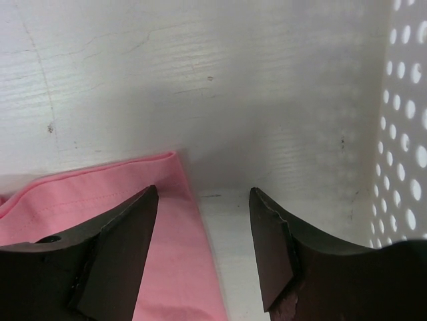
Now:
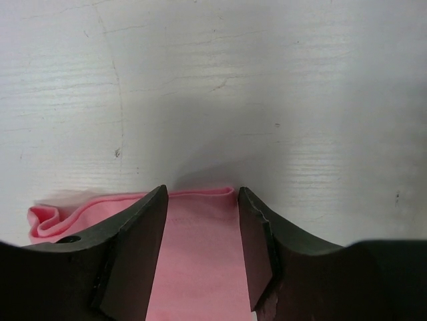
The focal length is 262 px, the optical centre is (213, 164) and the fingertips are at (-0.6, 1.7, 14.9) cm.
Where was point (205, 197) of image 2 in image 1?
[146, 164]
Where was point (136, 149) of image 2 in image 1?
[70, 122]
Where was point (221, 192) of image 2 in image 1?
[162, 157]
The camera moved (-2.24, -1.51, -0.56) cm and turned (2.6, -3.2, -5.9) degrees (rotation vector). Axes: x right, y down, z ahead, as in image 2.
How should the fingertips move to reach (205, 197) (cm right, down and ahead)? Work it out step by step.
Same point in image 1: (146, 164)
Lens distortion: small
Without the rotation = (146, 164) rotated by (-2.6, 3.2, 5.9) degrees = (161, 170)
Parallax in x = 161 - 205 = -44 px
Pixels from centre = 161 - 213 = -52 px
Depth = (focal length * move right - pixels from centre * move ahead) / parallax = (262 * (-2.24) - (-52) * (-0.56)) / (-44) = (-586.88 - 29.12) / (-44) = -616 / (-44) = 14.0 cm
Right of the camera = (x - centre x) * depth / focal length = (205 - 213) * 14.0 / 262 = -0.4 cm
Down from the camera = (y - centre y) * depth / focal length = (197 - 164) * 14.0 / 262 = 1.8 cm
From the fingertips = (right, down, depth) - fingertips = (-0.4, 1.8, 14.0) - (-0.6, 1.7, 14.9) = (0.2, 0.1, -0.9) cm
Would the fingertips close on that exact spot? yes
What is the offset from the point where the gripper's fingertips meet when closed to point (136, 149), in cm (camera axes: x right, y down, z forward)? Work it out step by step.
Same point in image 1: (70, 122)
Lens distortion: small
Without the rotation = (70, 122) rotated by (-2.6, 3.2, 5.9) degrees = (94, 122)
Parallax in x = 94 - 136 = -42 px
Pixels from centre = 94 - 213 = -119 px
Depth = (focal length * move right - pixels from centre * move ahead) / parallax = (262 * (-2.24) - (-119) * (-0.56)) / (-42) = (-586.88 - 66.64) / (-42) = -653.52 / (-42) = 15.6 cm
Right of the camera = (x - centre x) * depth / focal length = (136 - 213) * 15.6 / 262 = -4.6 cm
Down from the camera = (y - centre y) * depth / focal length = (149 - 164) * 15.6 / 262 = -0.9 cm
From the fingertips = (right, down, depth) - fingertips = (-4.6, -0.9, 15.6) - (-0.6, 1.7, 14.9) = (-4.0, -2.6, 0.7) cm
Would the fingertips close on that exact spot? no
